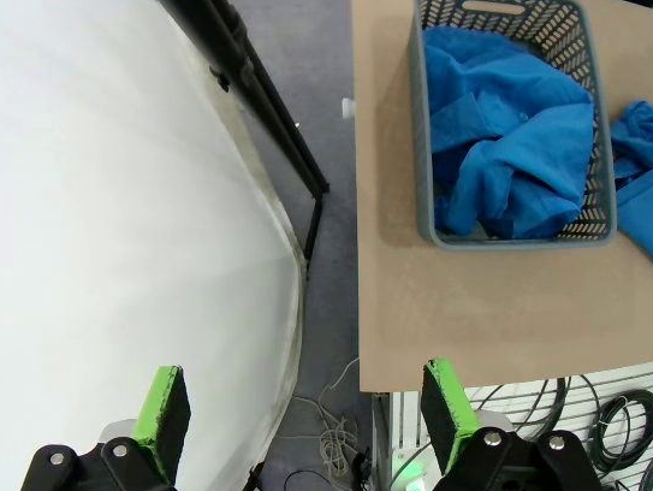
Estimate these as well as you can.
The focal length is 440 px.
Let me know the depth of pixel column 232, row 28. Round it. 0.30 m
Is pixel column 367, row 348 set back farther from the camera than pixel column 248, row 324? No
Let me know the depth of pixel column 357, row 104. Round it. 0.54 m
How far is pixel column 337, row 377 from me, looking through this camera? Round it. 1.42 m
